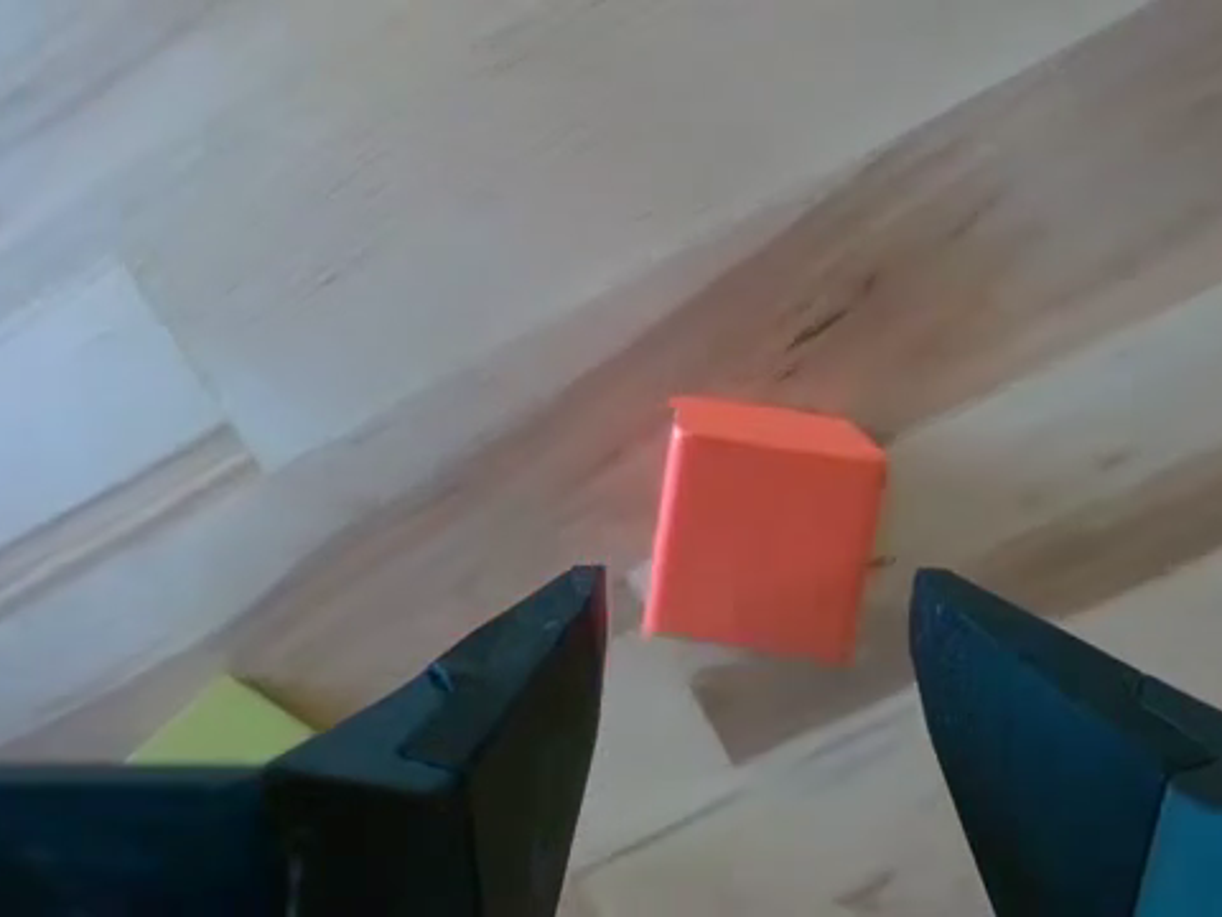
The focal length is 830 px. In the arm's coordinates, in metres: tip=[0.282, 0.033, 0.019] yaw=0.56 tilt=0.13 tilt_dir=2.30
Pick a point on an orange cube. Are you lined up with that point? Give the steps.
Orange cube: at (775, 472)
Going straight down, the gripper lands at: (771, 593)
Gap right in the picture: about 0.000 m
Gap up in the picture: about 0.017 m
Picture right, in the arm's axes = (cos(yaw), sin(yaw)) = (cos(0.56), sin(0.56)) = (0.847, 0.531)
Picture up, in the arm's axes = (-sin(yaw), cos(yaw)) = (-0.531, 0.847)
Move = gap right * picture right + gap up * picture up = 0.000 * (0.847, 0.531) + 0.017 * (-0.531, 0.847) = (-0.009, 0.014) m
Target = tip + move = (0.282, 0.033) + (-0.009, 0.014) = (0.273, 0.047) m
Length of the move = sqrt((-0.009)^2 + 0.014^2) = 0.017 m
Lined up (within 0.02 m)? 0.017 < 0.02, so yes
